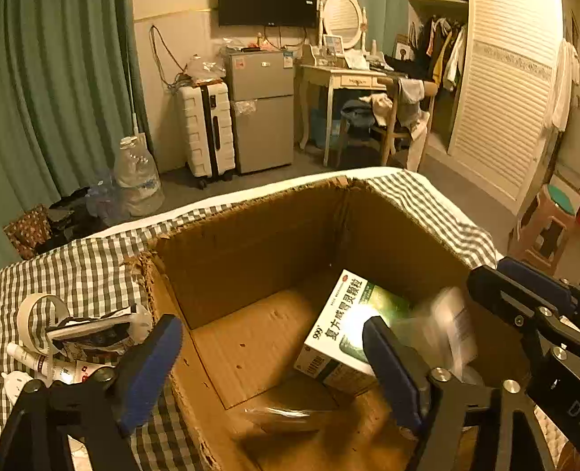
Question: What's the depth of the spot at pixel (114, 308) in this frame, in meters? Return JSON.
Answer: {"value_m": 0.307}

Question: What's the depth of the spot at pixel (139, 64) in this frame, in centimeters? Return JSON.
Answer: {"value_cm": 133.1}

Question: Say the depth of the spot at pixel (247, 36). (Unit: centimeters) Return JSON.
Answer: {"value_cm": 151.1}

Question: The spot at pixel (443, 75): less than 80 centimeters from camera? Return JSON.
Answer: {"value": false}

